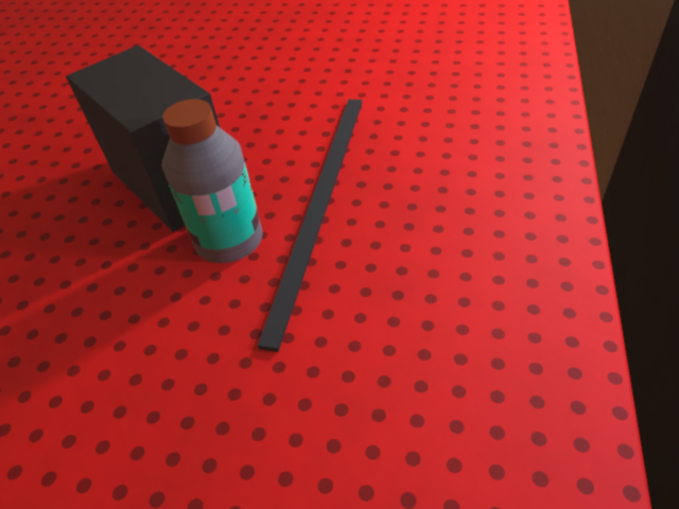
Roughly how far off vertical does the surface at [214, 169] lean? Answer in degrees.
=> 31
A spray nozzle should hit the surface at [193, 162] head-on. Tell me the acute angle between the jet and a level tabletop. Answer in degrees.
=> 31
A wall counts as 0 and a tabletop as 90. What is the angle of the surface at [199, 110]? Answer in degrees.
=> 90
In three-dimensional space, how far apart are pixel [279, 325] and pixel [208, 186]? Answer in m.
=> 0.100
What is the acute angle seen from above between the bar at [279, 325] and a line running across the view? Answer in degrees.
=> 78
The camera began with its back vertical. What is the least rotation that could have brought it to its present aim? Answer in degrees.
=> 48
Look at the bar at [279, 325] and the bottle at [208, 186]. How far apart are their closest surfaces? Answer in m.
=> 0.029
